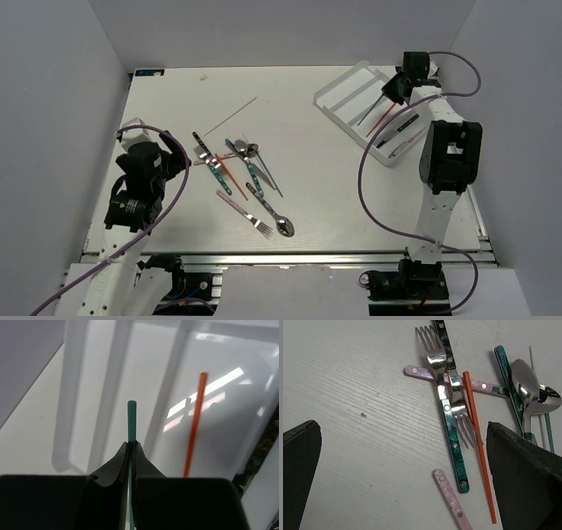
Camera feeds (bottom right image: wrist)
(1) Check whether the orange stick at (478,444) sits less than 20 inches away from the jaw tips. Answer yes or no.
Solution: yes
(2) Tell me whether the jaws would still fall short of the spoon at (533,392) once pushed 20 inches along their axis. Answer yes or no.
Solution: no
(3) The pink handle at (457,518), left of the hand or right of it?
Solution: Going by the photo, right.
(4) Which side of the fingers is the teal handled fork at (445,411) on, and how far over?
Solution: Around 1.7 inches to the right.
